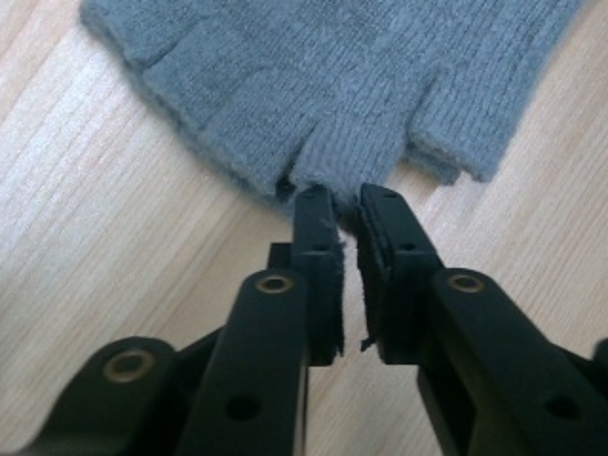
### What is the depth value of the point at (126, 67), in inches?
~4.9 inches

### How far from the point at (432, 33) is the point at (65, 73), in inches?
~4.3 inches

### Find out if the point at (65, 73) is farther than 6.2 inches from the camera
no

### How far from the camera would you say the point at (276, 185) is, in inches?
~4.2 inches

